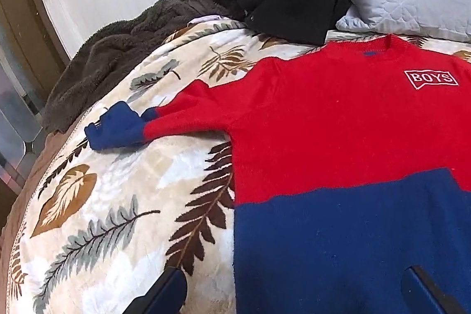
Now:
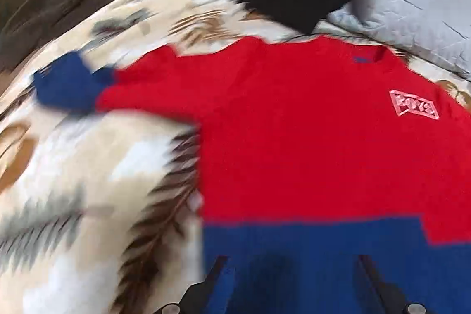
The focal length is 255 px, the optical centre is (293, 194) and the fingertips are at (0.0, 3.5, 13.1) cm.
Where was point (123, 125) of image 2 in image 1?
[165, 147]
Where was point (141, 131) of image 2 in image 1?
[180, 149]
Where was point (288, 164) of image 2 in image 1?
[313, 149]
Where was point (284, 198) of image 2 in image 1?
[311, 177]
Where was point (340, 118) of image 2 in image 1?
[358, 104]
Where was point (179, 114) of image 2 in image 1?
[213, 130]
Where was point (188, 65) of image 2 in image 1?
[216, 93]
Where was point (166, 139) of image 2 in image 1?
[203, 151]
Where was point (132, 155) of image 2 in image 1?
[174, 168]
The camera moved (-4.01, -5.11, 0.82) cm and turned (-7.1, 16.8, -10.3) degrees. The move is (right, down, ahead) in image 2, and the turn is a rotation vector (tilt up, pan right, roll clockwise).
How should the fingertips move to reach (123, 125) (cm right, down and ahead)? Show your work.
In image 1: (165, 147)
Lens distortion: large, but it mostly cancels out here
Corrected for the turn = (165, 147) rotated by (7.1, -16.8, 10.3) degrees = (61, 62)
Shift in y = 62 − 125 = -63 px
Pixels from centre = 62 − 194 = -132 px
Depth = (focal length × move down − pixels from centre × move ahead) / shift = (255 × (-5.11) − (-132) × 0.82) / (-63) = (-1303.05 − (-108.24)) / (-63) = -1194.81 / (-63) = 19.0 cm
Right of the camera ≈ -15.6 cm
Down from the camera ≈ -6.3 cm
From the fingertips = (right, down, depth) − fingertips = (-15.6, -6.3, 19.0) − (0.0, 3.5, 13.1) = (-15.6, -9.8, 5.9) cm
Between the fingers? no
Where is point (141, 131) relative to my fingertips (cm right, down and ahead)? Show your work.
In image 1: (180, 149)
Lens distortion: large, but it mostly cancels out here
Corrected for the turn = (180, 149) rotated by (7.1, -16.8, 10.3) degrees = (83, 70)
Shift in y = 70 − 131 = -61 px
Pixels from centre = 70 − 194 = -124 px
Depth = (focal length × move down − pixels from centre × move ahead) / shift = (255 × (-5.11) − (-124) × 0.82) / (-61) = (-1303.05 − (-101.68)) / (-61) = -1201.37 / (-61) = 19.7 cm
Right of the camera ≈ -13.8 cm
Down from the camera ≈ -5.7 cm
From the fingertips = (right, down, depth) − fingertips = (-13.8, -5.7, 19.7) − (0.0, 3.5, 13.1) = (-13.8, -9.2, 6.6) cm
Between the fingers? no
